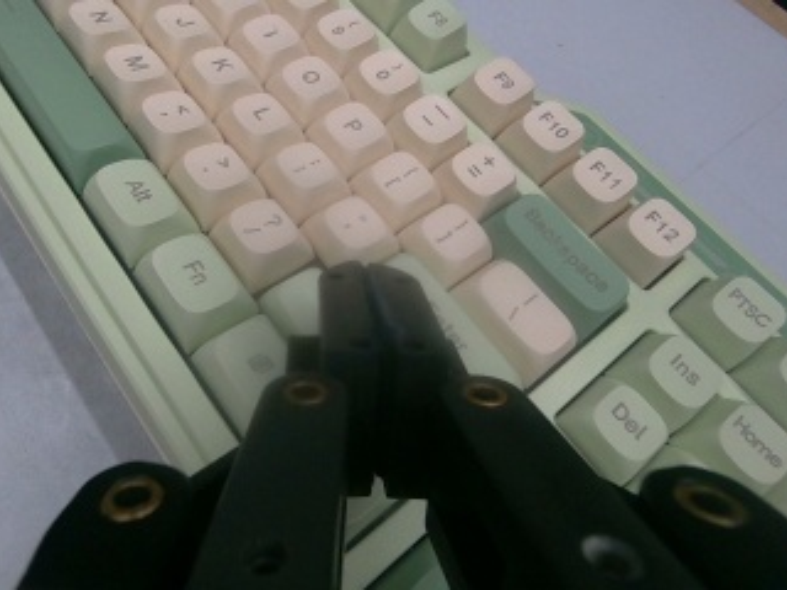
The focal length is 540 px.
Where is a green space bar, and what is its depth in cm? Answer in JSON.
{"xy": [82, 133], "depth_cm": 12.0}
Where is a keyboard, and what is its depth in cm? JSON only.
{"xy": [237, 143], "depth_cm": 13.1}
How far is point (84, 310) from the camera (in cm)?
11.1
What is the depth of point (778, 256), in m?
0.20
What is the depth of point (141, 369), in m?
0.11
